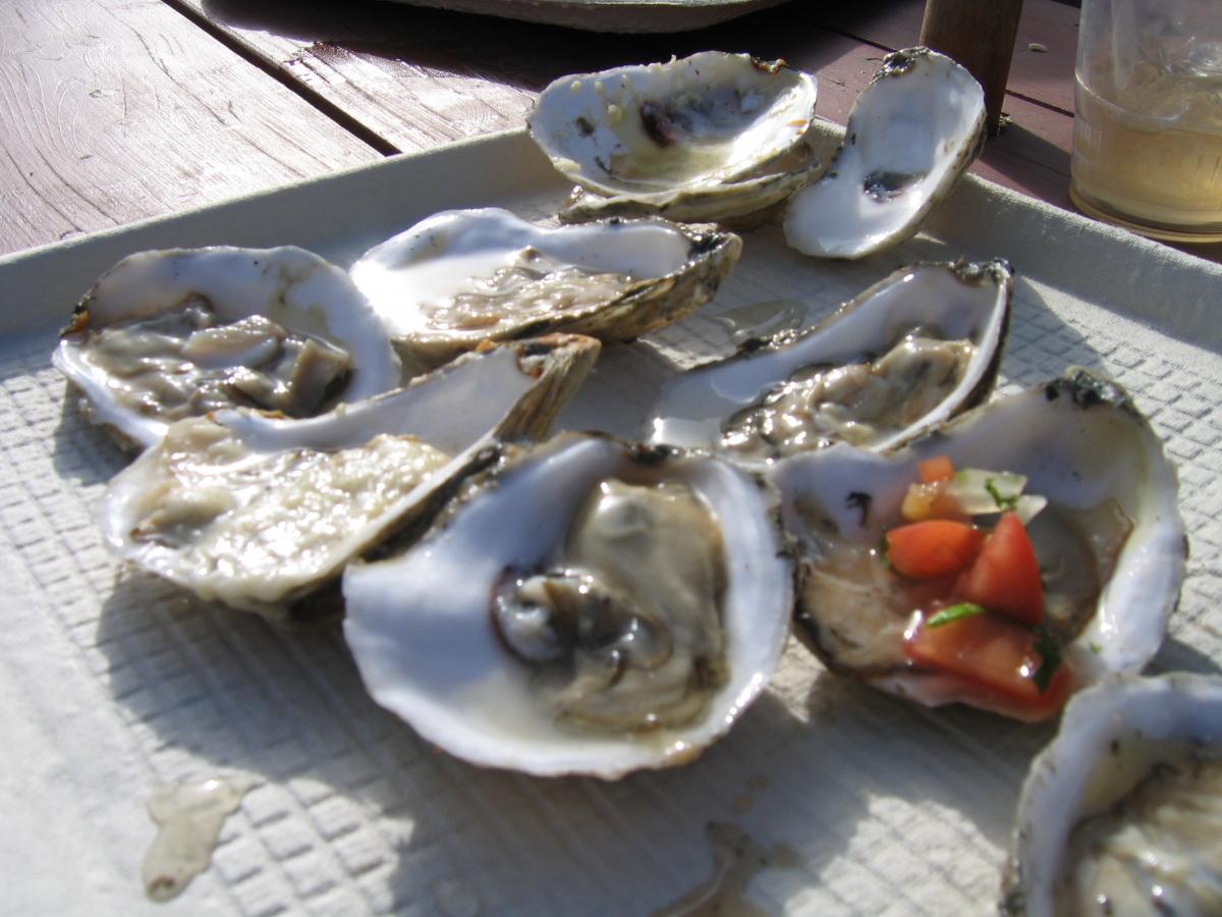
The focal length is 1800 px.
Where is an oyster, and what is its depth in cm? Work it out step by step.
Position in the image: (325, 475)
Endpoints: (120, 555), (593, 361)
Span in pixels = √((593 − 120)² + (555 − 361)²) = 511 px
Actual span ≈ 8.1 cm
Depth = focal length × actual span ÷ span in pixels = 1800 × 8.1 ÷ 511 = 28.5 cm
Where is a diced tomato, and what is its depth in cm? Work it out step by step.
Position in the image: (991, 662)
Endpoints: (915, 628), (1065, 697)
Span in pixels = √((1065 − 915)² + (697 − 628)²) = 165 px
Actual span ≈ 2.4 cm
Depth = focal length × actual span ÷ span in pixels = 1800 × 2.4 ÷ 165 = 26.2 cm
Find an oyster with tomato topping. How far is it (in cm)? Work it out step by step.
Position in the image: (994, 549)
Endpoints: (799, 589), (1177, 513)
Span in pixels = √((1177 − 799)² + (589 − 513)²) = 386 px
Actual span ≈ 5.8 cm
Depth = focal length × actual span ÷ span in pixels = 1800 × 5.8 ÷ 386 = 27.0 cm
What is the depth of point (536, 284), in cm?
35.1
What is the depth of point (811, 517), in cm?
27.9
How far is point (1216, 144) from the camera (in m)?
0.37
